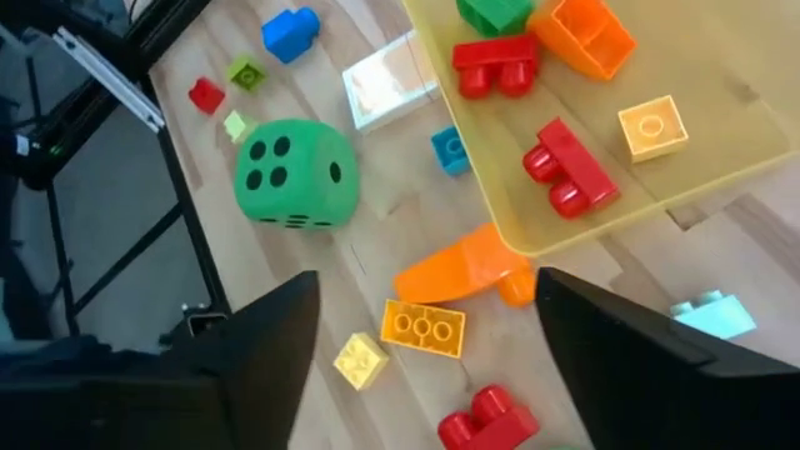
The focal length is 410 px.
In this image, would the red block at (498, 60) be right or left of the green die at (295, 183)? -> right
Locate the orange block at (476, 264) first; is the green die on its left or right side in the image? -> left
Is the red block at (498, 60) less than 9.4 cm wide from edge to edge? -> yep
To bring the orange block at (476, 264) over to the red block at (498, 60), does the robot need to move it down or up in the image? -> up
